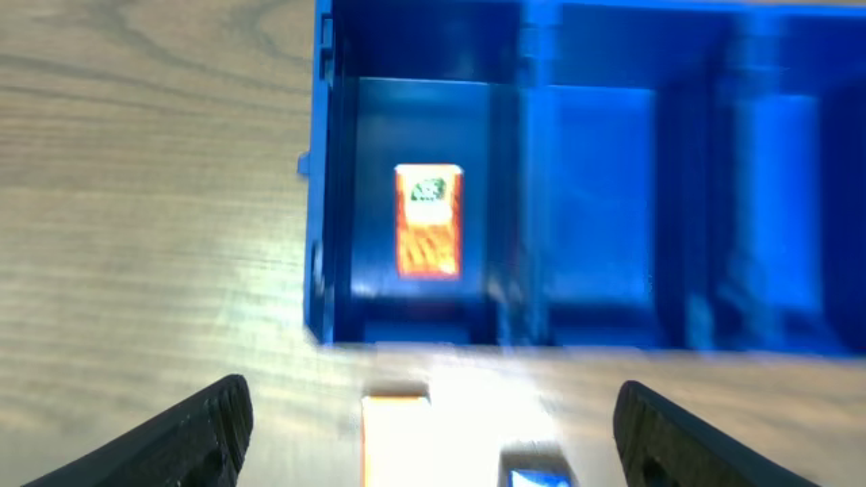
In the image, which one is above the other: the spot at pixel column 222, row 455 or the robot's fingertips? The robot's fingertips.
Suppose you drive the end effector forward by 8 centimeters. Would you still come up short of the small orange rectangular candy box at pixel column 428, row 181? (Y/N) Y.
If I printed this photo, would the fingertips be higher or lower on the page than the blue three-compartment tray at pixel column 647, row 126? Lower.
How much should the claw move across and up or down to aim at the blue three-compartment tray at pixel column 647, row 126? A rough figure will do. Right by 13 centimeters and up by 2 centimeters.
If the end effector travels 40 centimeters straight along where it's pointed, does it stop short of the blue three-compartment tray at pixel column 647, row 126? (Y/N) N.
